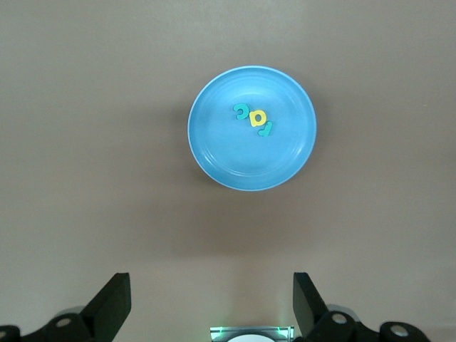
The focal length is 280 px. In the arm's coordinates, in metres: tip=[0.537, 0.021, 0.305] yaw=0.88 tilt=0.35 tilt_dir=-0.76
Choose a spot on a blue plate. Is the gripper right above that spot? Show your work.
Blue plate: at (252, 122)
Where the gripper would land: (227, 131)
Gap right in the picture ≈ 0.040 m
Gap up in the picture ≈ 0.013 m
Picture right, in the arm's axes = (cos(yaw), sin(yaw)) = (cos(0.88), sin(0.88)) = (0.637, 0.771)
Picture up, in the arm's axes = (-sin(yaw), cos(yaw)) = (-0.771, 0.637)
Move = gap right × picture right + gap up × picture up = 0.040 × (0.637, 0.771) + 0.013 × (-0.771, 0.637) = (0.015, 0.039) m
Goal = tip + move = (0.537, 0.021) + (0.015, 0.039) = (0.552, 0.060) m
Length of the move = √(0.015² + 0.039²) = 0.042 m
Lined up (within 0.02 m)? 0.042 ≥ 0.02, so no
